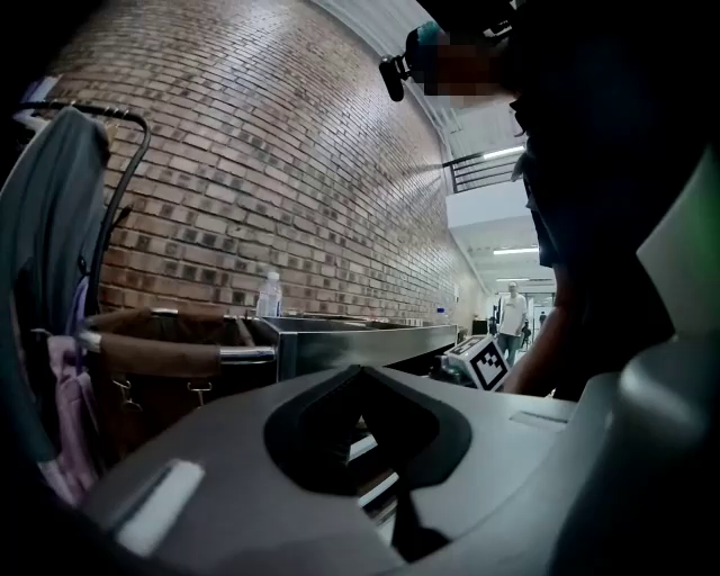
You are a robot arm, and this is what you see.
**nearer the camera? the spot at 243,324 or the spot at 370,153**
The spot at 243,324

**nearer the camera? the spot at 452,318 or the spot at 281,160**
The spot at 281,160

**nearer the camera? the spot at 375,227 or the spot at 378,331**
The spot at 378,331

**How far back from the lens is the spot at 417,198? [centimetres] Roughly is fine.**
167 centimetres

